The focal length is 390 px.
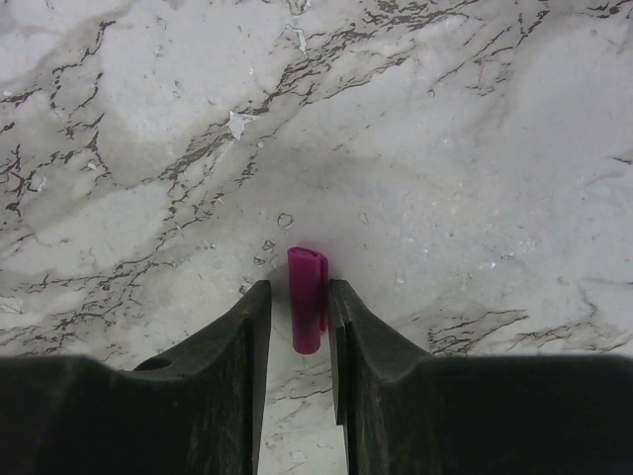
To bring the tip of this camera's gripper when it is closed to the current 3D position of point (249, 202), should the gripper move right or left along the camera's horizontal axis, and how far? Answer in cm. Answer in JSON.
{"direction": "left", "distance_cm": 1.8}

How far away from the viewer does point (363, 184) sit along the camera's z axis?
0.138 meters

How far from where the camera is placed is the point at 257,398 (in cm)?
11.2

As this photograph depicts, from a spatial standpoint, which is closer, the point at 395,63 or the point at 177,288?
the point at 395,63

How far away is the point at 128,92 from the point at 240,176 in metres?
0.047

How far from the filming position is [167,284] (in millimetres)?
153

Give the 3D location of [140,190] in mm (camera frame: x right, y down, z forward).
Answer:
(-65, -18, 142)

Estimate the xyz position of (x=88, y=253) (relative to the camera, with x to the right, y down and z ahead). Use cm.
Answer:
(-8.9, 0.6, 15.0)

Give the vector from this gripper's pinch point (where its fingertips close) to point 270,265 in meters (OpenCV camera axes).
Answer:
(-0.011, -0.008, 0.000)

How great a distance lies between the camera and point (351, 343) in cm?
8.6

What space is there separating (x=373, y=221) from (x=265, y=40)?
0.071 metres

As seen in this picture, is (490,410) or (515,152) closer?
(490,410)

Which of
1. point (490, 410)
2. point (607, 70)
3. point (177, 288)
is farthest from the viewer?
point (177, 288)

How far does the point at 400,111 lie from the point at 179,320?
11.7 cm

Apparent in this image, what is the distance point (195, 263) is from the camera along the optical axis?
15.0cm

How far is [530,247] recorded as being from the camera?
144 millimetres

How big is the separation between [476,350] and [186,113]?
14.3cm

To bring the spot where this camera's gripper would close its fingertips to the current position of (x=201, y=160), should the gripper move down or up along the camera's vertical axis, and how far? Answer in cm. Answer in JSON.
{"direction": "up", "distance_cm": 4.6}

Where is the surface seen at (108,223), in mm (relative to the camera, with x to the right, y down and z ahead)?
(-79, -6, 146)

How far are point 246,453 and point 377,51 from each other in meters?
0.122

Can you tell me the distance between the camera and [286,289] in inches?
6.00

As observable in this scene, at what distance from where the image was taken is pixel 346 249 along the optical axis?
146mm

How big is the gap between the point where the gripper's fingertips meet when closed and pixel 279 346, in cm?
3.0

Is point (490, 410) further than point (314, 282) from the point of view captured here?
No

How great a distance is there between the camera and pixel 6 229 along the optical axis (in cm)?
14.8

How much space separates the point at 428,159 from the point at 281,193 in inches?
2.09

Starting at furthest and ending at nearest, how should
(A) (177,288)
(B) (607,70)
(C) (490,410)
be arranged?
(A) (177,288)
(B) (607,70)
(C) (490,410)
